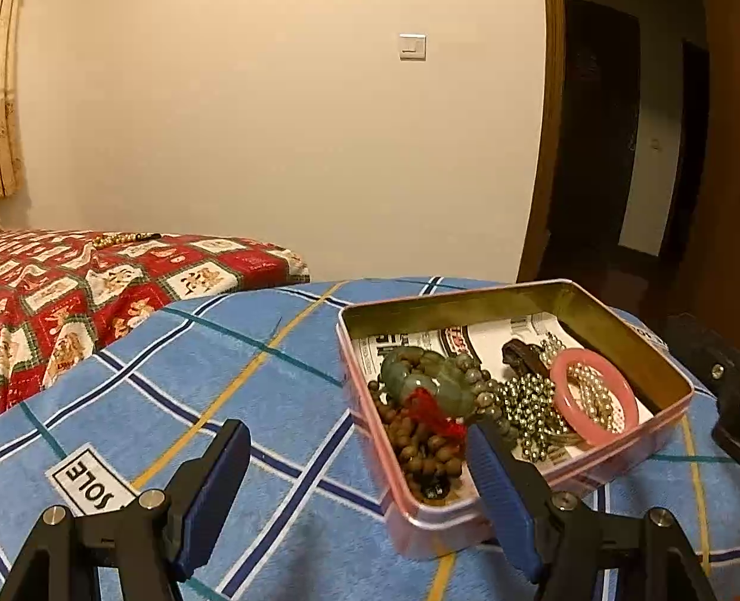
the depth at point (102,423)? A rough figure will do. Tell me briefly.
Measured from the camera, point (102,423) is 177 millimeters away.
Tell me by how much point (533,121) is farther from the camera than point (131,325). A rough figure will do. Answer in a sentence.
Subtracting the depth of point (131,325) from that of point (533,121) gives 716 millimeters.
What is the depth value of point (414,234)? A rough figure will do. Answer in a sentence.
As far as I can tell, point (414,234) is 1317 millimeters from the camera.
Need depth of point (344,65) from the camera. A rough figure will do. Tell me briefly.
Looking through the camera, point (344,65) is about 1093 millimeters away.
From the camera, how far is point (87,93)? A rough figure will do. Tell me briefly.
The range from the camera to point (87,93) is 1335 millimeters.
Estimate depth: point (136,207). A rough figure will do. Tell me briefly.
Point (136,207) has a depth from the camera of 1586 millimeters.
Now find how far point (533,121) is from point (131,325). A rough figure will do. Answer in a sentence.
A straight line from point (131,325) to point (533,121) would be 1219 millimeters long.
